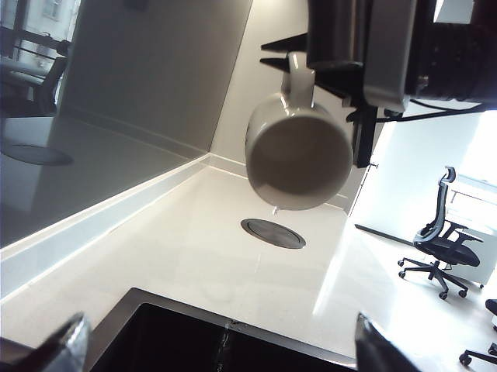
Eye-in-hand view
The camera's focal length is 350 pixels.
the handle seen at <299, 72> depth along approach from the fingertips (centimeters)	22
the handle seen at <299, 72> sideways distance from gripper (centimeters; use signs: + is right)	+4
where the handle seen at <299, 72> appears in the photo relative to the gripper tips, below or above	above
